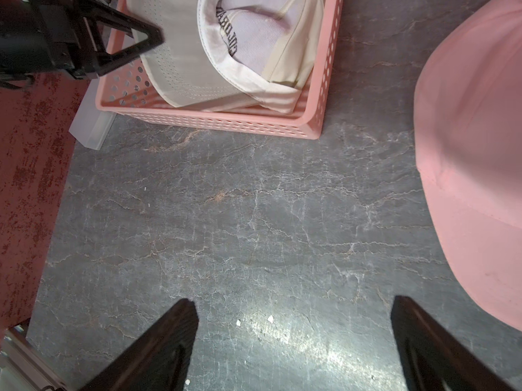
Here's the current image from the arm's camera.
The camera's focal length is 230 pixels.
[request] Fingertips to the pink perforated basket at pixel 128,95, what's the distance?
[A] 152.8 centimetres
[B] 21.7 centimetres
[C] 79.7 centimetres
[D] 41.6 centimetres
[reply] D
[request] Horizontal alignment with the pink baseball cap at pixel 521,90 requires moving which way, left or right?
[A] left
[B] right
[reply] B
[request] Along the gripper's axis, how far is the pink baseball cap at pixel 521,90 ahead of the jaws?
[A] 9.7 centimetres
[B] 17.6 centimetres
[reply] A
